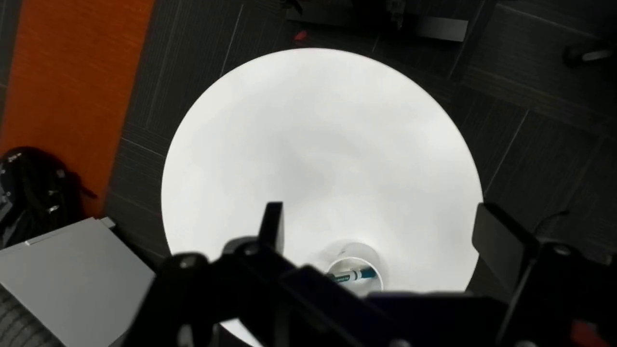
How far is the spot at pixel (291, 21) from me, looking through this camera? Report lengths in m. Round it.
1.34 metres
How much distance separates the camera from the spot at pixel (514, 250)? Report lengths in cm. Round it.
13 centimetres
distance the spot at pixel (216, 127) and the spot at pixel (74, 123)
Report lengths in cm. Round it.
127 centimetres
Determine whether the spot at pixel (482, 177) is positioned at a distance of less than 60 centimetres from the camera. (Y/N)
N
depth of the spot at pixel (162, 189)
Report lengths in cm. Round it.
69 centimetres
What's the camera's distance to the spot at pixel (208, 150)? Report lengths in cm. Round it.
66 centimetres
